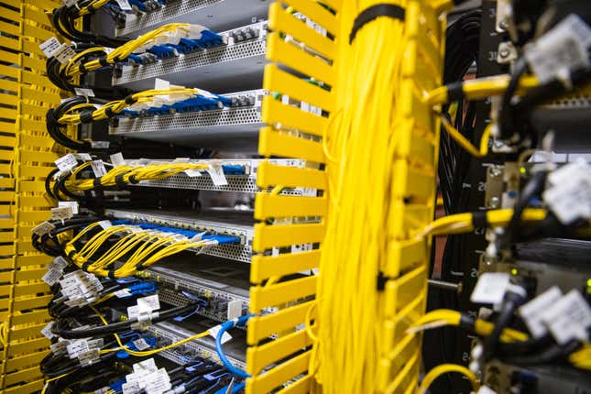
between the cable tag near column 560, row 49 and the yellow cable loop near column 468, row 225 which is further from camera Between the cable tag near column 560, row 49 and the yellow cable loop near column 468, row 225, the more distant from the lens is the yellow cable loop.
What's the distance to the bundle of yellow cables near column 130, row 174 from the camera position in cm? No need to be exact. The distance between the lens and the bundle of yellow cables near column 130, row 174 is 72 cm.
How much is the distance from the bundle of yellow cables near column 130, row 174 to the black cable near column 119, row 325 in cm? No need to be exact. Going straight from the bundle of yellow cables near column 130, row 174 to the black cable near column 119, row 325 covers 27 cm.
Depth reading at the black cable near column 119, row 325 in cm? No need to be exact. Along the camera's viewing axis, the black cable near column 119, row 325 is 68 cm out.
